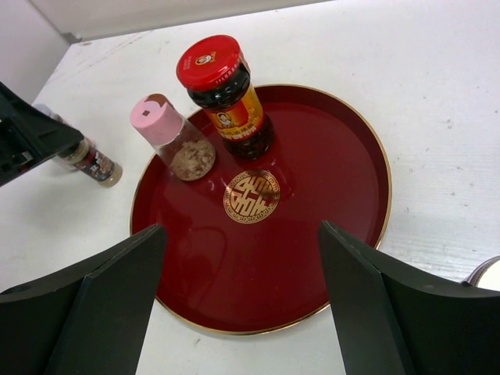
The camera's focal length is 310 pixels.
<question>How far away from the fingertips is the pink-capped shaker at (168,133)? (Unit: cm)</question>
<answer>About 21.5 cm from the pink-capped shaker at (168,133).</answer>
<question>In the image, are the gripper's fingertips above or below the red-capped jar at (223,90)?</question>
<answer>In the image, the gripper's fingertips are below the red-capped jar at (223,90).</answer>
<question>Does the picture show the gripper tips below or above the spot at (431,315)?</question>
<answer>The gripper tips appear above the spot at (431,315) in the picture.</answer>
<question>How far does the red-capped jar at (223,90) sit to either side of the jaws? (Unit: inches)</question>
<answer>0.8 in to the left, approximately.</answer>
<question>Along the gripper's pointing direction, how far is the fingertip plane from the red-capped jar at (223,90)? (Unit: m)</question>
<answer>0.172 m along the approach axis.</answer>
